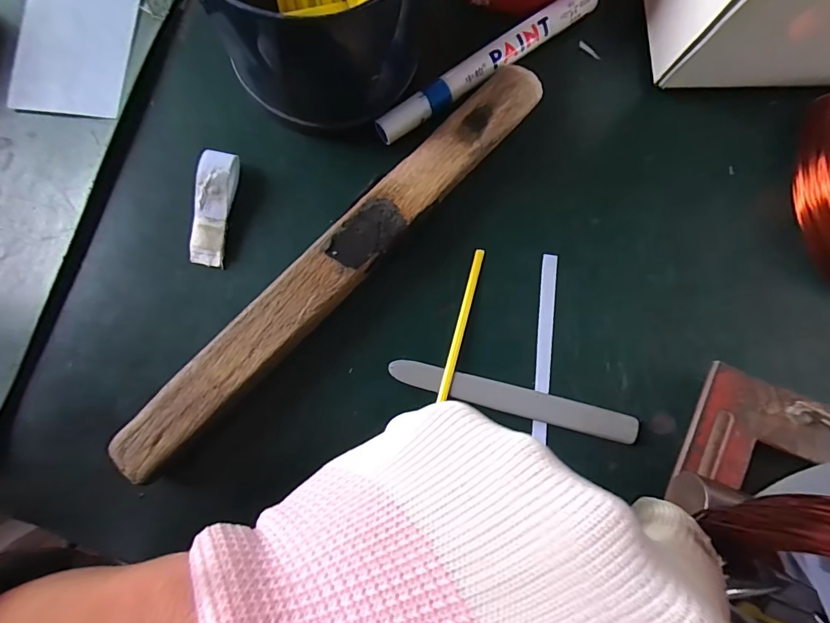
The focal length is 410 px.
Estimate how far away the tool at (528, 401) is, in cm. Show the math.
Edges: (388, 368), (638, 432)
Real size across the view ≈ 13.6 cm
Size in pixels = √((638 - 388)² + (432 - 368)²) = 258 px
Depth = focal length × real size / size in pixels = 410 × 13.6 / 258 = 21.6 cm
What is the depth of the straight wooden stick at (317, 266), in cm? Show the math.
Edges: (120, 472), (534, 76)
Real size across the view ≈ 29.4 cm
Size in pixels = √((534 - 120)² + (472 - 76)²) = 573 px
Depth = focal length × real size / size in pixels = 410 × 29.4 / 573 = 21.0 cm
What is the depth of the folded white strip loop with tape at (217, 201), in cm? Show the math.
Edges: (221, 151), (201, 265)
Real size across the view ≈ 6.1 cm
Size in pixels = √((221 - 201)² + (265 - 151)²) = 116 px
Depth = focal length × real size / size in pixels = 410 × 6.1 / 116 = 21.6 cm
